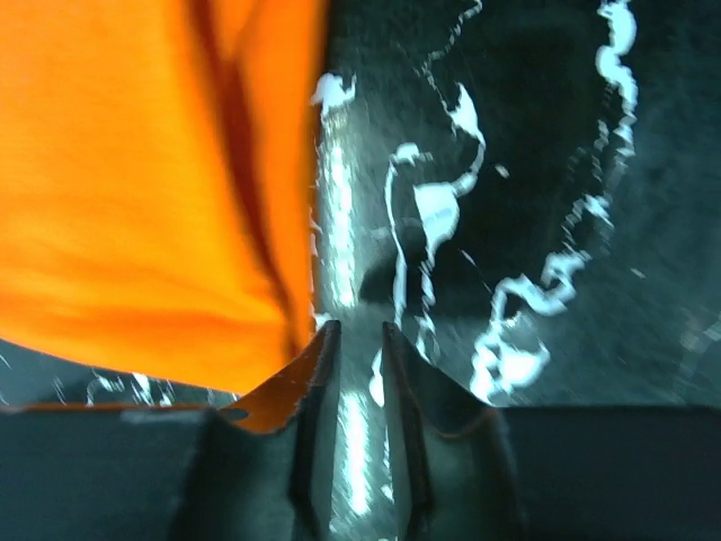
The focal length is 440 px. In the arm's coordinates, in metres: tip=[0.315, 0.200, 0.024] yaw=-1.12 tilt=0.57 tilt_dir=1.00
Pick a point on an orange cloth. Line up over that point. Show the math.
Orange cloth: at (159, 157)
Spot straight below the gripper: (373, 313)
Gap right in the picture: about -0.070 m
Gap up in the picture: about 0.056 m
Picture right, in the arm's axes = (cos(yaw), sin(yaw)) = (cos(-1.12), sin(-1.12)) = (0.436, -0.900)
Picture up, in the arm's axes = (-sin(yaw), cos(yaw)) = (0.900, 0.436)
Move = gap right * picture right + gap up * picture up = -0.070 * (0.436, -0.900) + 0.056 * (0.900, 0.436) = (0.020, 0.087) m
Target = tip + move = (0.315, 0.200) + (0.020, 0.087) = (0.335, 0.287) m
Distance to move = sqrt(0.020^2 + 0.087^2) = 0.089 m
Lined up to begin with (within 0.02 m)? 0.089 >= 0.02, so no
